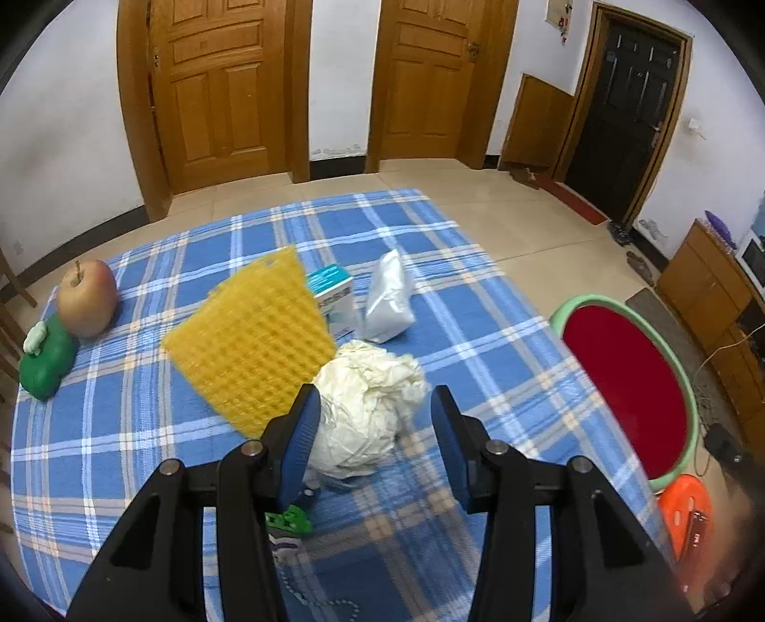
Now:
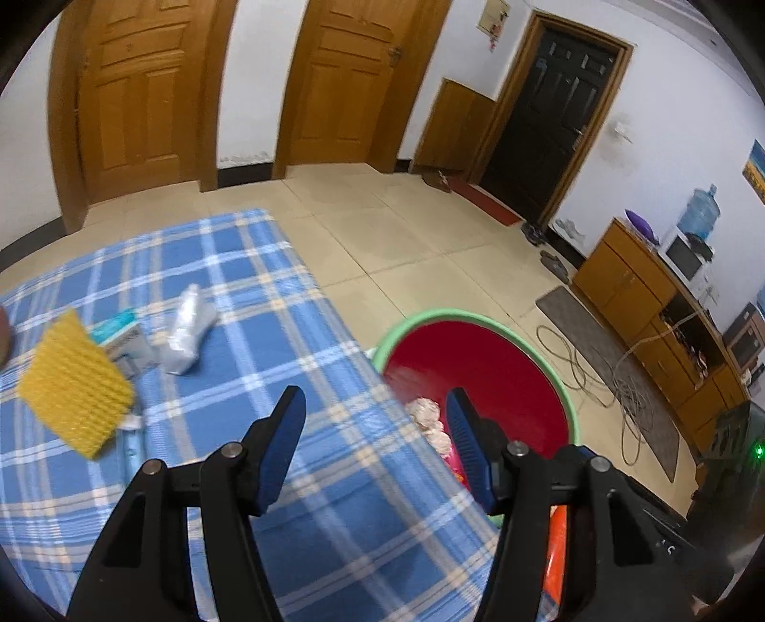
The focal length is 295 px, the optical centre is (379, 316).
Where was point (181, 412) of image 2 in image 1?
hidden
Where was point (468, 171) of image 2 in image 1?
[553, 167]
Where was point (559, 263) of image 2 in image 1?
[644, 264]
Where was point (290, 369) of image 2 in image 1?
[497, 339]
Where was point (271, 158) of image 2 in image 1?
[364, 152]
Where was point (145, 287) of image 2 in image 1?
[312, 253]
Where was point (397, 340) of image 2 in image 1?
[566, 319]
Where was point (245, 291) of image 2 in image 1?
[431, 263]
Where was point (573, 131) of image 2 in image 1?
[650, 128]
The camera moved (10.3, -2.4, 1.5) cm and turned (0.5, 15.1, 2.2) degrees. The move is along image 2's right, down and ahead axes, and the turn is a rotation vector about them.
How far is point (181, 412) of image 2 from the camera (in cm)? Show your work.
In image 1: hidden, so can't triangulate
Estimated depth ≈ 16.8 cm
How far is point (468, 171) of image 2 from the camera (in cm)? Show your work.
In image 1: (553, 167)
Lens distortion: too large to triangulate
Estimated depth ≈ 250.7 cm
